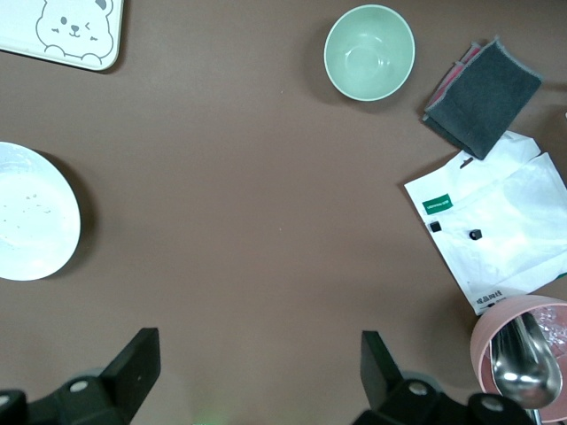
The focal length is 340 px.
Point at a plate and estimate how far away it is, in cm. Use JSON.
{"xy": [40, 217], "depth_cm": 56.3}
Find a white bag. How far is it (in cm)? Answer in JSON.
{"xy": [508, 195], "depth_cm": 53.8}
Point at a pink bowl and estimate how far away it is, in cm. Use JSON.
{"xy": [508, 309], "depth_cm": 51.4}
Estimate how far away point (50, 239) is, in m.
0.567
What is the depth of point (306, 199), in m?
0.553
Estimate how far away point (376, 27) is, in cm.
47.2
